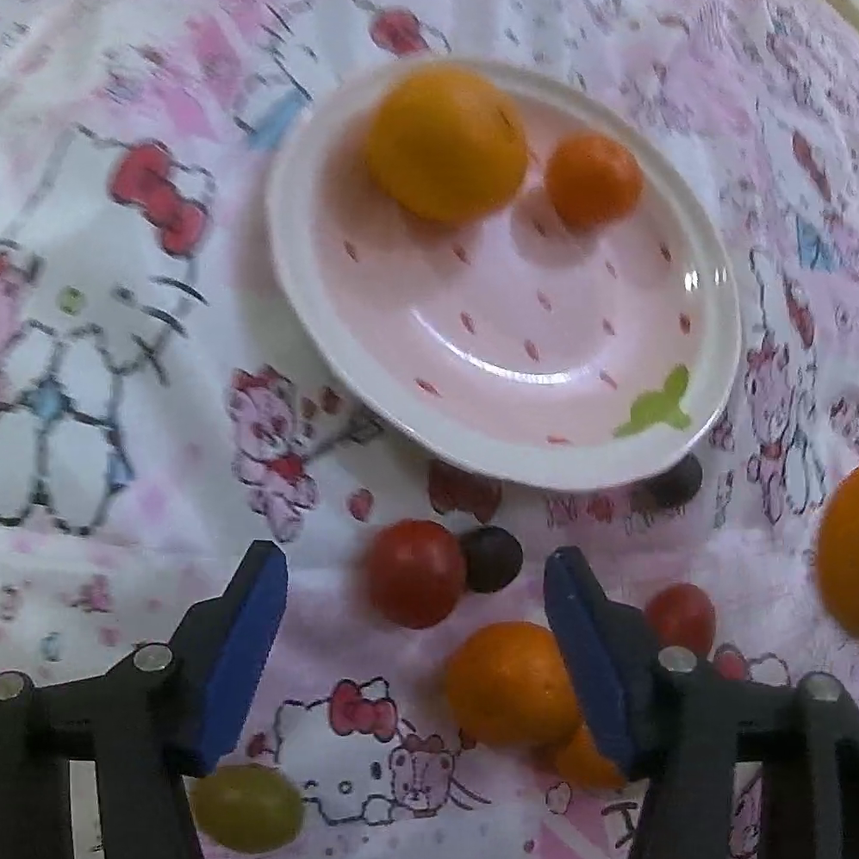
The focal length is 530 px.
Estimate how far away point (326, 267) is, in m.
0.172
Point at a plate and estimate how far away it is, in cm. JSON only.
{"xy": [324, 315], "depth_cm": 15.5}
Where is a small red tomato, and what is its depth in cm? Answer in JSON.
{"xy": [679, 619], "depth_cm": 16.6}
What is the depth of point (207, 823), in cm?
10.9
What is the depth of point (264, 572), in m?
0.100
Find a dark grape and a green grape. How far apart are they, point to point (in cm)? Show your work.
Dark grape: pixel (491, 558), depth ≈ 16.4 cm
Green grape: pixel (248, 808), depth ≈ 11.2 cm
Offset across the image ≈ 9.4 cm
Depth offset = 16.4 - 11.2 = 5.2 cm
Distance = sqrt(offset across the image^2 + depth offset^2) = sqrt(9.4^2 + 5.2^2) = 10.7 cm
